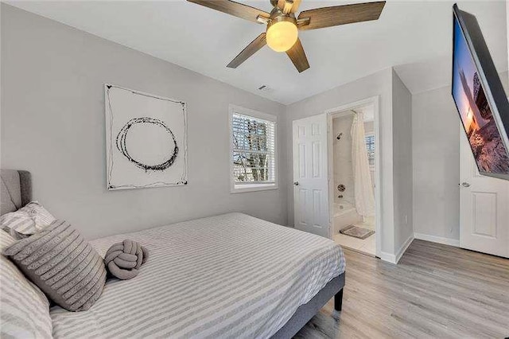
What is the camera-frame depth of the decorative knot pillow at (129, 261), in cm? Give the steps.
Opposite edges: (136, 241), (112, 276)
Real size across the line of sight ≈ 25.5 cm
Apparent size = sqrt((136 - 112)^2 + (276 - 241)^2) = 42 px
Focal length ≈ 200 px
Distance = focal length * real size / apparent size = 200 * 25.5 / 42 = 121.4 cm
